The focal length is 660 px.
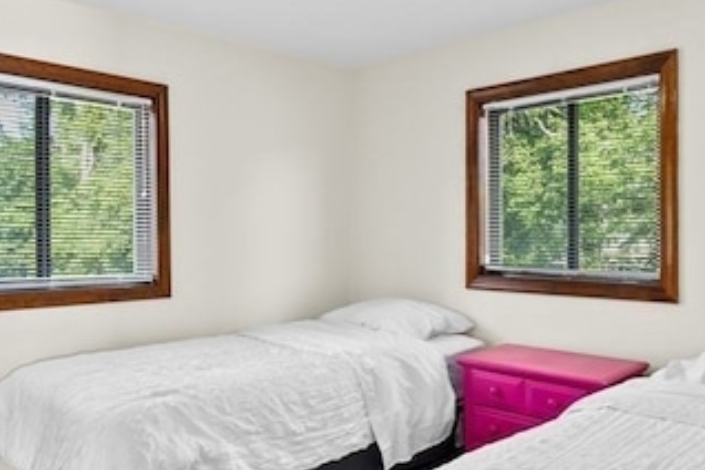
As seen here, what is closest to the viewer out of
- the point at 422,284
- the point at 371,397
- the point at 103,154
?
the point at 371,397

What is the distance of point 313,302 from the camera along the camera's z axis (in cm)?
420

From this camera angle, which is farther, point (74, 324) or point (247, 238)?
point (247, 238)

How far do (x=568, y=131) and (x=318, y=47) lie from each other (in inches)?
60.9

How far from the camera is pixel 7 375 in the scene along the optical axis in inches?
116

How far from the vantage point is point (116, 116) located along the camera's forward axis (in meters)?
3.42

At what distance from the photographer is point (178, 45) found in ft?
11.7

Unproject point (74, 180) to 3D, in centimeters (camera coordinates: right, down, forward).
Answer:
(-137, -27, 327)

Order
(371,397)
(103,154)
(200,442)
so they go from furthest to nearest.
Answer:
1. (103,154)
2. (371,397)
3. (200,442)

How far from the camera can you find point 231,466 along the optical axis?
236cm

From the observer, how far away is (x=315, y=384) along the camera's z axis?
2.69m

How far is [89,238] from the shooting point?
3311 mm

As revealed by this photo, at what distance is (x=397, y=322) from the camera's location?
357 cm

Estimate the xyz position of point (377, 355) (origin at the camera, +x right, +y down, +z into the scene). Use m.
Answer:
(0.12, 0.55, 2.99)

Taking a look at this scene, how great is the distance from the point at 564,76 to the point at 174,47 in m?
2.05

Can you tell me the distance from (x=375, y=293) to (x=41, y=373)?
2.13m

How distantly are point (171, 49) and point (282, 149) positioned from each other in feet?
2.86

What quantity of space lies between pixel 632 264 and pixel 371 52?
1.98 m

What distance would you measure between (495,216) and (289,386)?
5.59 ft

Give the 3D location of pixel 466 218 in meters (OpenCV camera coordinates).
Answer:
(0.65, -0.09, 3.77)

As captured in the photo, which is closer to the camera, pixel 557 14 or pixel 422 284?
pixel 557 14

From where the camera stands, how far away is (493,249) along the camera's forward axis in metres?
3.74
